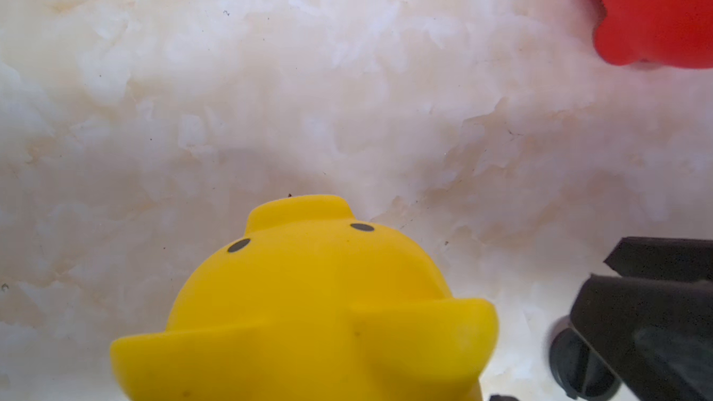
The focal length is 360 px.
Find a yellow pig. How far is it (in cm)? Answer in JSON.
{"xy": [305, 378], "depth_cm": 7.4}
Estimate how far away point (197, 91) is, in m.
0.19
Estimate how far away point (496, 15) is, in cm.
20.4
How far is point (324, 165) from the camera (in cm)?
18.6
